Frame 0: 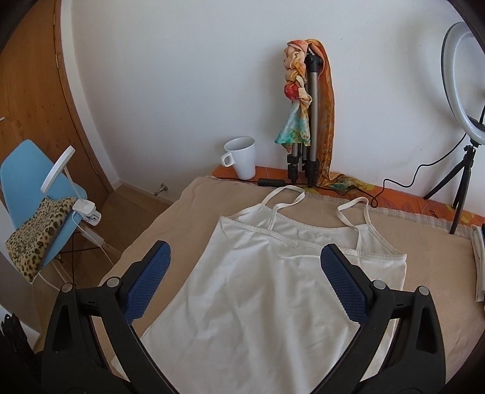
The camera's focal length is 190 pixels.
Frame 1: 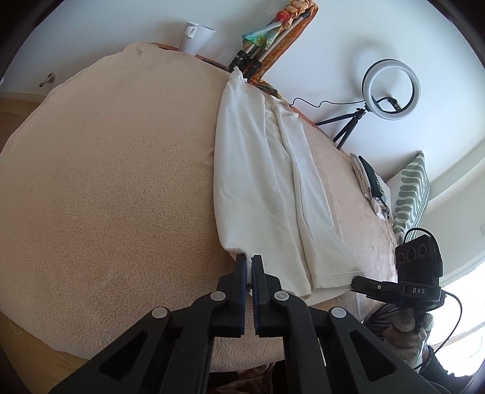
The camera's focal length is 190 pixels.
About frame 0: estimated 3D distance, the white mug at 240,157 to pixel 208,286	12 inches
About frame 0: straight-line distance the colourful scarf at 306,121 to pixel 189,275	14 inches
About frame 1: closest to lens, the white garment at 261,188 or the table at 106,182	the table
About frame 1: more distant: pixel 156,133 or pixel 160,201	pixel 156,133
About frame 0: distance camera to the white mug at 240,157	18 inches
